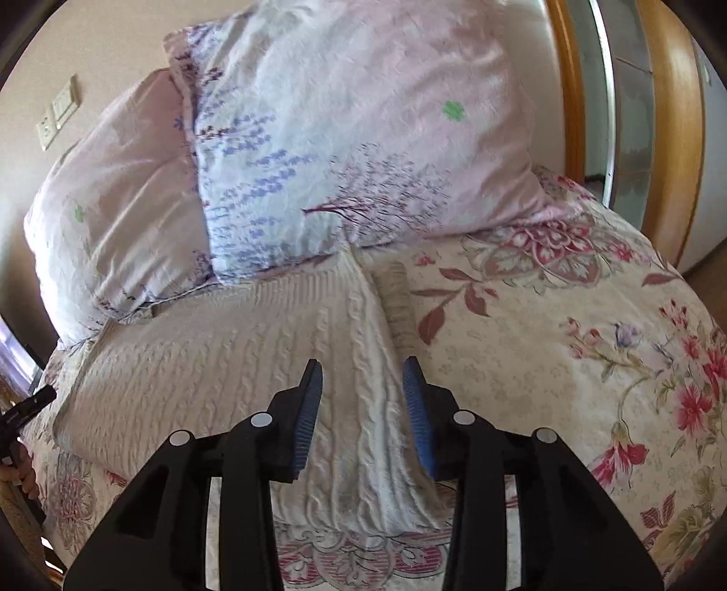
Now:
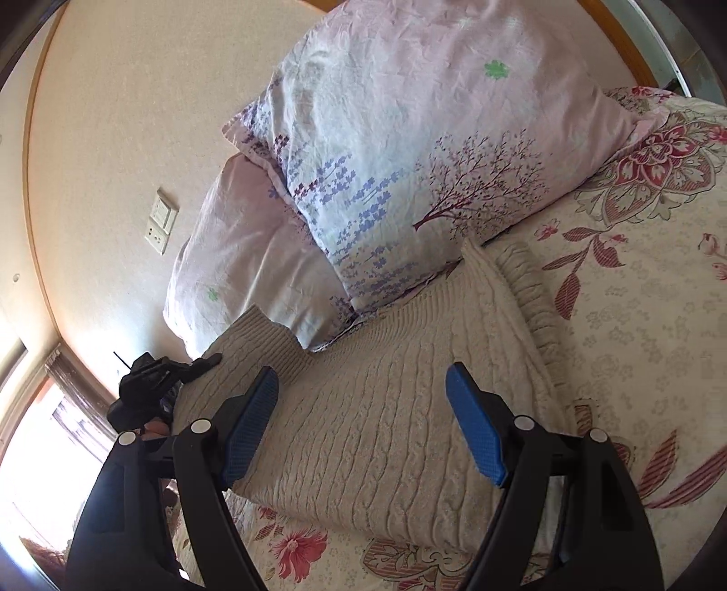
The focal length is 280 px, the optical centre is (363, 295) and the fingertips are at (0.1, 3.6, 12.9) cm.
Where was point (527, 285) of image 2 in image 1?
[397, 305]
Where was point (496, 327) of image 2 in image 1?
[363, 335]
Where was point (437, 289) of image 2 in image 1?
[304, 278]
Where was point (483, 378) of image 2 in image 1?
[345, 378]
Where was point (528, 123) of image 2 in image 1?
[454, 168]
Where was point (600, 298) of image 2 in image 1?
[460, 336]
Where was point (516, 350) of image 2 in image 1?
[379, 361]
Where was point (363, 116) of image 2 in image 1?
[307, 87]
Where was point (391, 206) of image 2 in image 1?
[290, 184]
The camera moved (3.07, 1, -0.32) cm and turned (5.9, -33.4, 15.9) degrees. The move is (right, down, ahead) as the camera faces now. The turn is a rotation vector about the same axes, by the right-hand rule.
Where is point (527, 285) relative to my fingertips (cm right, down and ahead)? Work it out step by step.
In image 1: (397, 305)
Lens distortion: too large to triangulate
Depth ≈ 16.7 cm
Right of the camera ≈ 11.1 cm
Down from the camera ≈ -0.6 cm
Offset = (right, down, depth) - fingertips = (11.1, -0.6, 16.7) - (0.1, 3.6, 12.9) = (11.0, -4.2, 3.8) cm
Between the fingers? no
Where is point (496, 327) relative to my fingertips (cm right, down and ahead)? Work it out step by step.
In image 1: (363, 335)
Lens distortion: too large to triangulate
Depth ≈ 15.4 cm
Right of the camera ≈ 8.0 cm
Down from the camera ≈ 2.0 cm
Offset = (right, down, depth) - fingertips = (8.0, 2.0, 15.4) - (0.1, 3.6, 12.9) = (7.9, -1.6, 2.5) cm
Between the fingers? no
